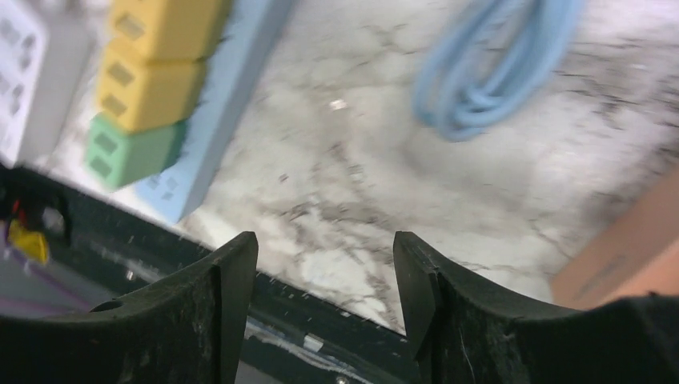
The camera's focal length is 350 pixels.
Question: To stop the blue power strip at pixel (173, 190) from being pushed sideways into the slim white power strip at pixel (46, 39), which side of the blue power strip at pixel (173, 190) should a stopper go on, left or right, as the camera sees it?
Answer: left

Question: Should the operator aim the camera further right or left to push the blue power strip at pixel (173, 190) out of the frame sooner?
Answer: right

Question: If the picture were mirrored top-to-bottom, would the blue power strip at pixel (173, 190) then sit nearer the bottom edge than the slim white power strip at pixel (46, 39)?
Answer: no

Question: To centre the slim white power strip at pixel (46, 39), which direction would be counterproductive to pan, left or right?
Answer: right

